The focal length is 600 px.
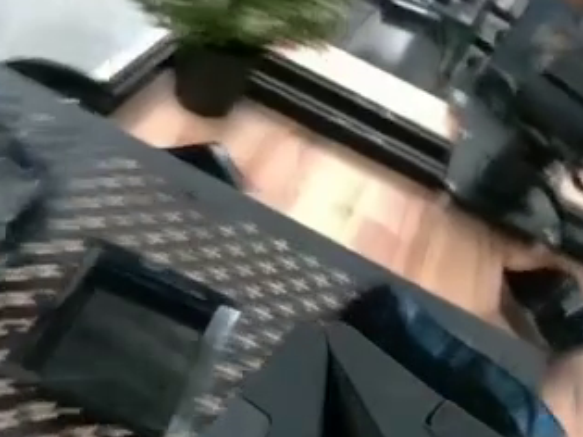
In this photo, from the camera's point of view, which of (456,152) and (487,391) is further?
(456,152)

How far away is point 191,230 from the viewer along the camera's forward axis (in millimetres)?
245

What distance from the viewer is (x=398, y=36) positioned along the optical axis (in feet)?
7.66

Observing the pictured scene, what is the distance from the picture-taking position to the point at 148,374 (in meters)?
0.20

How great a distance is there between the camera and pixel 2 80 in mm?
266

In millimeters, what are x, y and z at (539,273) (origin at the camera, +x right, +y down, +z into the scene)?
(219, 49, 533)

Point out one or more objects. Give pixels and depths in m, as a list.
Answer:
- plates (126, 337): 0.204 m

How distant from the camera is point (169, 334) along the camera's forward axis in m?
0.21

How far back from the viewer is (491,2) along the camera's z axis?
2480mm

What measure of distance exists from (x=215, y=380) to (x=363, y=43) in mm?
2126

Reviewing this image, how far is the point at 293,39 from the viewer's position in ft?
1.59

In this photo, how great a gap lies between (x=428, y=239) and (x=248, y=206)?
31.7 cm

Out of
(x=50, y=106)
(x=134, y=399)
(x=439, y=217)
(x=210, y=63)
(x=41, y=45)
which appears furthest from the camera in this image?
(x=41, y=45)

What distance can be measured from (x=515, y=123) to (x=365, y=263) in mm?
371

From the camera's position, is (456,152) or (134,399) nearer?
(134,399)

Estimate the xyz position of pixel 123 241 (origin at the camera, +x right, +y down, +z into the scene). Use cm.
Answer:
(-6.5, 0.9, 22.9)

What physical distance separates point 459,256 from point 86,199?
1.281 feet

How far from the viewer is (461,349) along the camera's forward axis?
21.8cm
